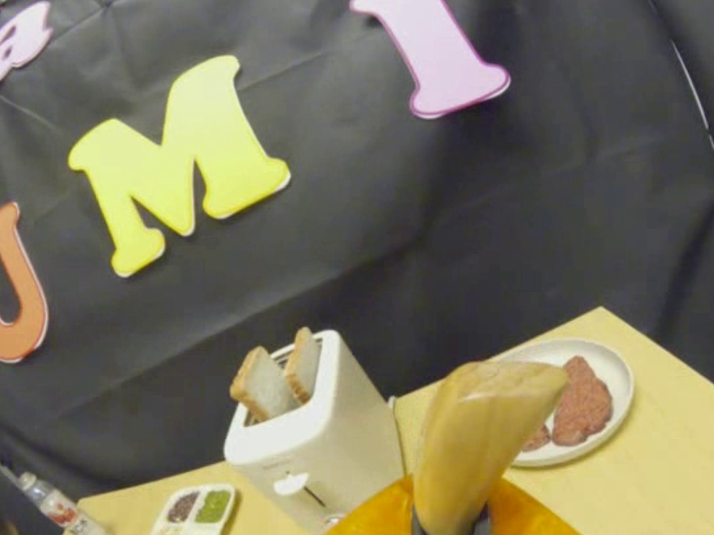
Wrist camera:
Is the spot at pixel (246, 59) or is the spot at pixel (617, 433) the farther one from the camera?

That's the spot at pixel (246, 59).

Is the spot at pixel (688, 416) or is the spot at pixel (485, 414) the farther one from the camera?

That's the spot at pixel (688, 416).

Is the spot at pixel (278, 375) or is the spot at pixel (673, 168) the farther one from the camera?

That's the spot at pixel (673, 168).

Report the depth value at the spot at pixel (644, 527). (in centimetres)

Around 21.1 cm.

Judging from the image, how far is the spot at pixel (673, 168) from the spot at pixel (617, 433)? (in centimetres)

That's roughly 58.8 cm.

